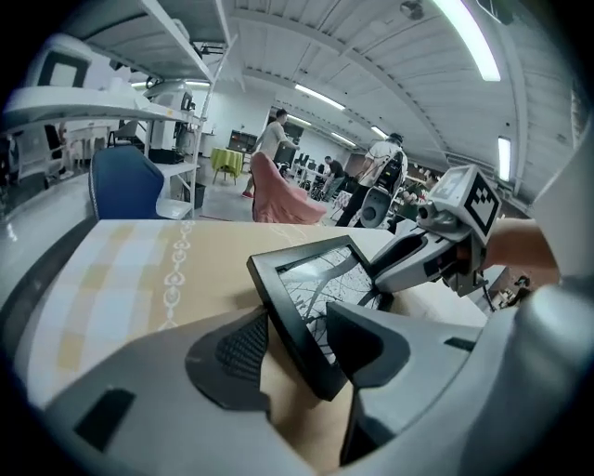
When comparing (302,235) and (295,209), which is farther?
(295,209)

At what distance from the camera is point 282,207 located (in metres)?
1.073

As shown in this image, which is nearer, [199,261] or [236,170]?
[199,261]

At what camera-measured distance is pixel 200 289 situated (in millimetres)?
109

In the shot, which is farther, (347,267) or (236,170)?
(236,170)

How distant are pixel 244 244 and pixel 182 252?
0.076 m

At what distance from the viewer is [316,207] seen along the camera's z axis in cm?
111.8

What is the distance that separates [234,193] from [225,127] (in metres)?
2.732

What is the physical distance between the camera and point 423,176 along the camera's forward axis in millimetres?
2851

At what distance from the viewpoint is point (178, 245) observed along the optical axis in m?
0.135

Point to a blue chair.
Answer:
(125, 185)

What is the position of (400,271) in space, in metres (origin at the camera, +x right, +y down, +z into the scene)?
(0.116, 0.040, 0.136)

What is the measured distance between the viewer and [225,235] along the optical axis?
0.591ft

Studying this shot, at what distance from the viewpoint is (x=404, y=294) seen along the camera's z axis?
0.210m

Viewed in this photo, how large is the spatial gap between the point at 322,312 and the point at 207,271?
4.63 inches

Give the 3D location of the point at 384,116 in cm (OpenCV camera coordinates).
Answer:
(203.2, -280.6, 236.1)

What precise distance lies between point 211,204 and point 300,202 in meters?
1.432

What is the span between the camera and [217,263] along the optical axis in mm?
140
